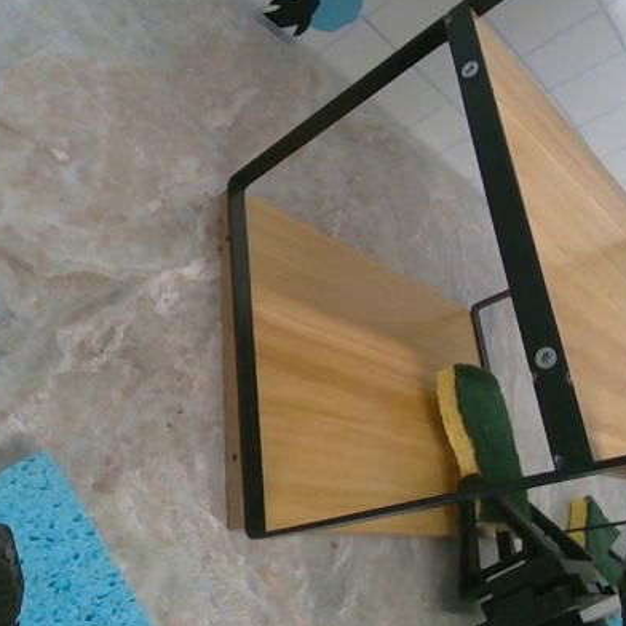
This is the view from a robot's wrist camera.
Question: If the green sponge at [476, 417] were slid sideways to the nearer side edge of the photo, which edge would it reach, left or right?
[a] right
[b] left
Answer: a

Question: After the wrist spins the camera 180 degrees about its viewing axis, where does the green sponge at [476, 417] appear, right or left?
[a] right
[b] left
Answer: b

